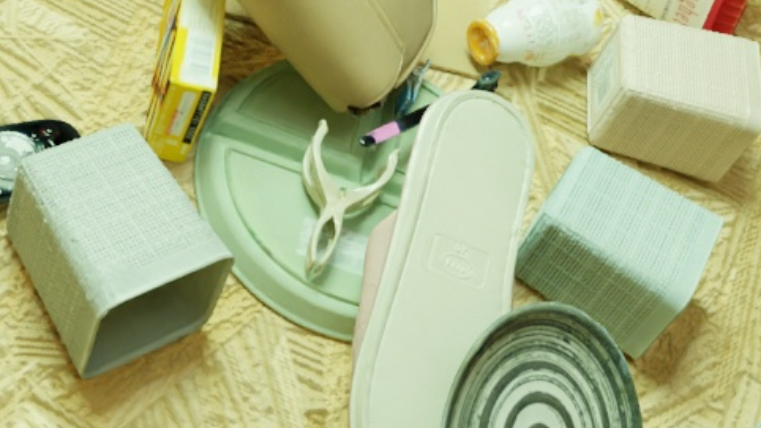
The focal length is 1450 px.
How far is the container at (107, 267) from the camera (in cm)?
86.1
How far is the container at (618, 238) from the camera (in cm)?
100.0
